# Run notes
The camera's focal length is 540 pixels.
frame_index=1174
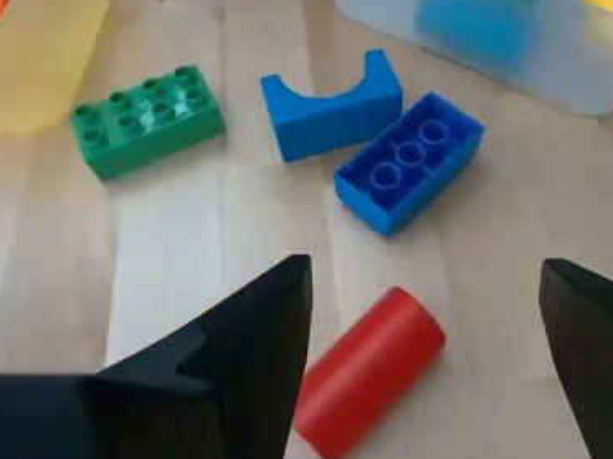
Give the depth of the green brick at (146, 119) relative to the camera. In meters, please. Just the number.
0.25
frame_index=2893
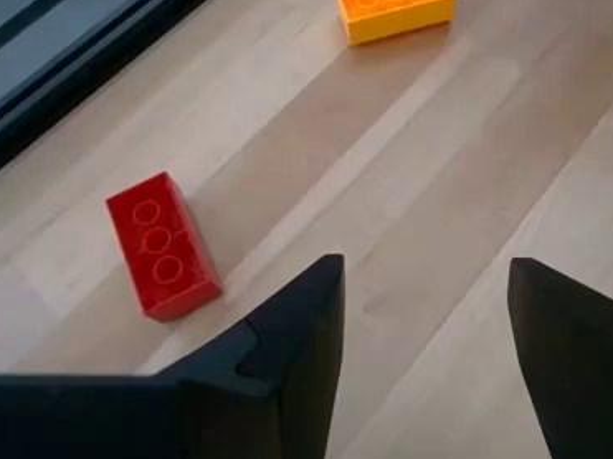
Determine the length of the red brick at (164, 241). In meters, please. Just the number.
0.07
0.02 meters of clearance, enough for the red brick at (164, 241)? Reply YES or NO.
NO
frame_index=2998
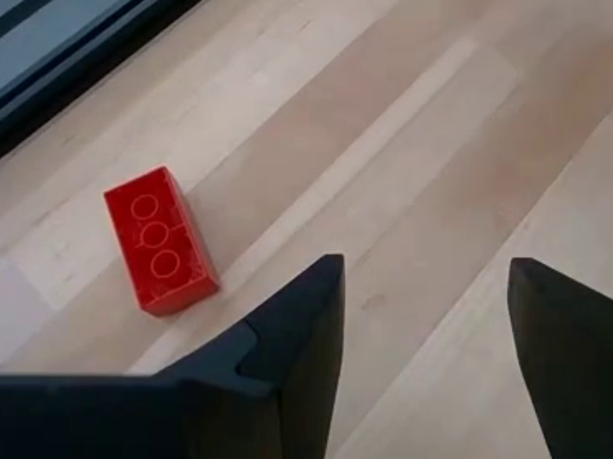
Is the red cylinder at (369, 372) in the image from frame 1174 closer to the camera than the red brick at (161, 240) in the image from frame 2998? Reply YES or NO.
YES
